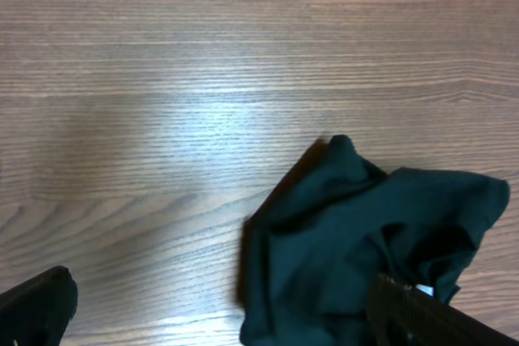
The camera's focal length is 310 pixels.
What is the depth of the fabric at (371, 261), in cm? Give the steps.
True size ≈ 20.3 cm
Edge pixels: (250, 227), (456, 286)
Size in the image = √((456 - 250)² + (286 - 227)²) = 214 px
Depth = focal length × true size / size in the image = 310 × 20.3 / 214 = 29.4 cm
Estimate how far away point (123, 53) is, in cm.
26.7
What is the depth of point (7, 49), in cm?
25.0
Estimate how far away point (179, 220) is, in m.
0.290
